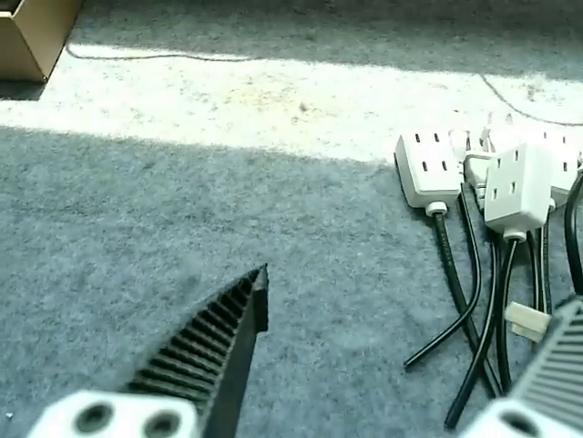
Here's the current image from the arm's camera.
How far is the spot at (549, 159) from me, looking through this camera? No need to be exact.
Maybe 0.23m.
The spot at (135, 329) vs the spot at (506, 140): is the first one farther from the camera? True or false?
False
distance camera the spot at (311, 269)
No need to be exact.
That's 0.22m.
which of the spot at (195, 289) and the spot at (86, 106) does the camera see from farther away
The spot at (86, 106), by depth.
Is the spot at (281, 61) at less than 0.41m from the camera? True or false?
True
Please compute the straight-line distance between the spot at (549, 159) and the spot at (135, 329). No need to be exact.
I'd say 0.24m.
